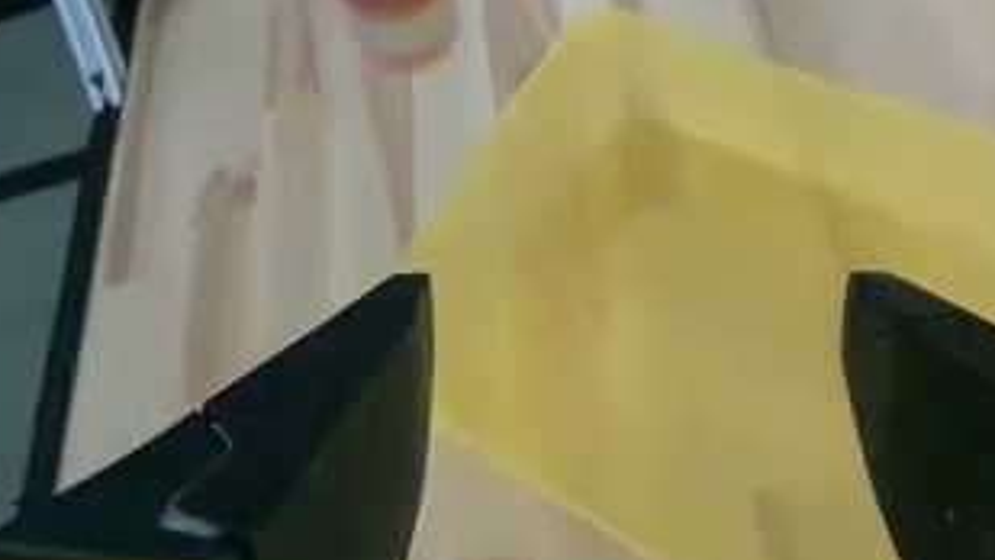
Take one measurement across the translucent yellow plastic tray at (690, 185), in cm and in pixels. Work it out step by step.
True size ~ 19.3 cm
Edge pixels: (647, 558), (897, 104)
Size in pixels = sqrt((897 - 647)**2 + (558 - 104)**2) = 518 px
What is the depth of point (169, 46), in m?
0.641
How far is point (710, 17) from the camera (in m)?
0.521
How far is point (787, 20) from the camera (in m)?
0.505
